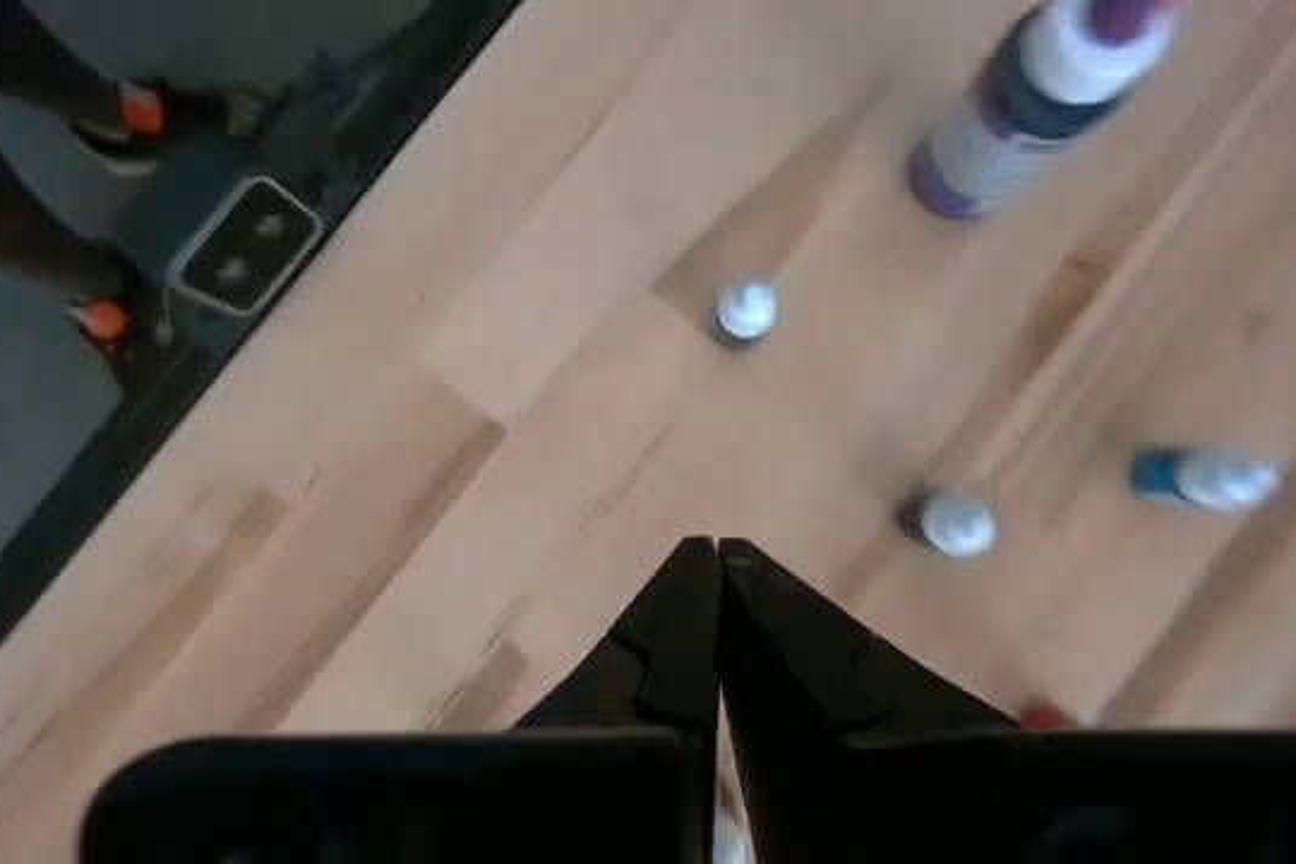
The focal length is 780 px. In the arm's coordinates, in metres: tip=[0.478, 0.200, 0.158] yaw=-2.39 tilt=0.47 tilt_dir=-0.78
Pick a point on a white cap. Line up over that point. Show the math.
White cap: pixel (1081, 70)
Spot straight below the gripper: (682, 541)
Error right in the picture ≈ 0.092 m
Error up in the picture ≈ 0.113 m
Picture right, in the arm's axes = (cos(yaw), sin(yaw)) = (cos(-2.39), sin(-2.39)) = (-0.731, -0.683)
Picture up, in the arm's axes = (-sin(yaw), cos(yaw)) = (0.683, -0.731)
Move = error right × picture right + error up × picture up = 0.092 × (-0.731, -0.683) + 0.113 × (0.683, -0.731) = (0.010, -0.145) m
New position = tip + move = (0.478, 0.200) + (0.010, -0.145) = (0.488, 0.055) m
Distance to move = √(0.010² + (-0.145)²) = 0.145 m
Lined up before the move (within 0.02 m)? 0.145 ≥ 0.02, so no
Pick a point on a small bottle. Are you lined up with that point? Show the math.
Small bottle: pixel (1220, 481)
Spot straight below the gripper: (682, 541)
Error right in the picture ≈ 0.160 m
Error up in the picture ≈ 0.019 m
Picture right, in the arm's axes = (cos(yaw), sin(yaw)) = (cos(-2.39), sin(-2.39)) = (-0.731, -0.683)
Picture up, in the arm's axes = (-sin(yaw), cos(yaw)) = (0.683, -0.731)
Move = error right × picture right + error up × picture up = 0.160 × (-0.731, -0.683) + 0.019 × (0.683, -0.731) = (-0.104, -0.123) m
New position = tip + move = (0.478, 0.200) + (-0.104, -0.123) = (0.374, 0.077) m
Distance to move = √((-0.104)² + (-0.123)²) = 0.161 m
Lined up (within 0.02 m)? 0.161 ≥ 0.02, so no
